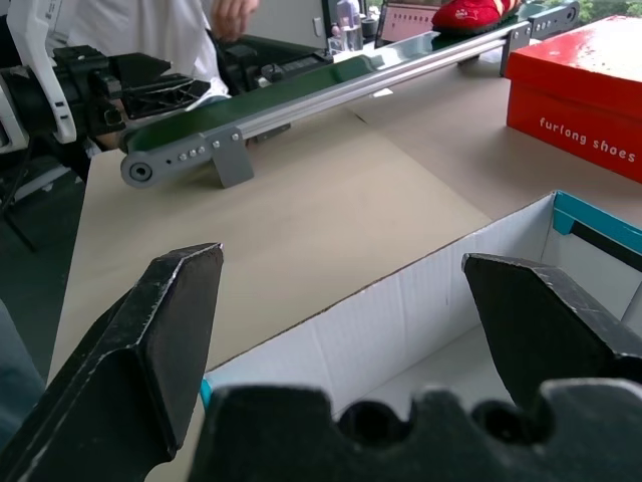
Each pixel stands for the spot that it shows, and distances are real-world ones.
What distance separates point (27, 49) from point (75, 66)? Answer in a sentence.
Measured point to point, point (27, 49) and point (75, 66) are 4.4 cm apart.
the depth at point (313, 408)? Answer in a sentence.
The distance from the camera to point (313, 408) is 4.9 cm.
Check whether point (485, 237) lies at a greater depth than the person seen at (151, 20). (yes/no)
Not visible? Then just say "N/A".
no
